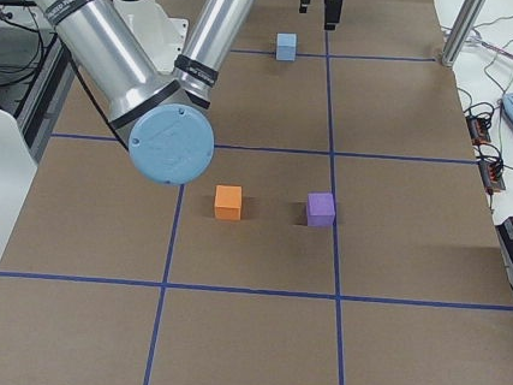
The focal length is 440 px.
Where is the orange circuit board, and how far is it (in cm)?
(491, 171), 127.6 cm
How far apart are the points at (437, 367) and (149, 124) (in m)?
0.78
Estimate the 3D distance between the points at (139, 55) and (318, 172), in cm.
69.5
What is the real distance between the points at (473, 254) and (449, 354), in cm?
25.1
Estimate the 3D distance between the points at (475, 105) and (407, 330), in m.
0.84
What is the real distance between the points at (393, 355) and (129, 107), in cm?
74.7
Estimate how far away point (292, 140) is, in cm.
125.9
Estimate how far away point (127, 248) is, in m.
1.07
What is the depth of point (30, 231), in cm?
109.3
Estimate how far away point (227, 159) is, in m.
1.22
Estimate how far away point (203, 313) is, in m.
0.98
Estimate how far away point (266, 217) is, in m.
1.12
